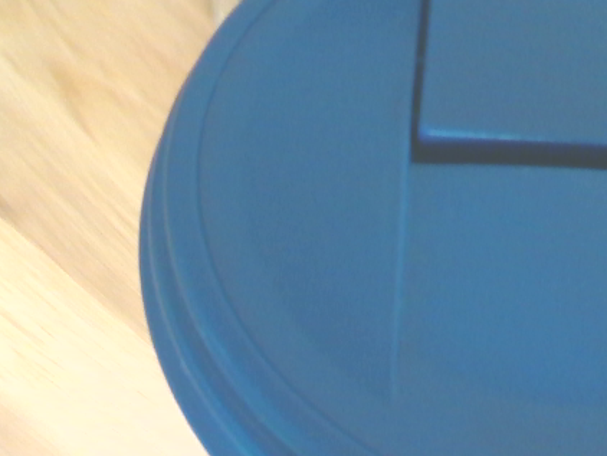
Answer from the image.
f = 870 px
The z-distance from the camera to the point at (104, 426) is 393 millimeters.
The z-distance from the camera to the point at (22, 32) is 380 millimeters.
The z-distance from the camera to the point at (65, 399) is 389 millimeters.
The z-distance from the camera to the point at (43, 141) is 383 millimeters.
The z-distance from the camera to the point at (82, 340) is 390 millimeters.
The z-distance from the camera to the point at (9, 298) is 383 millimeters.
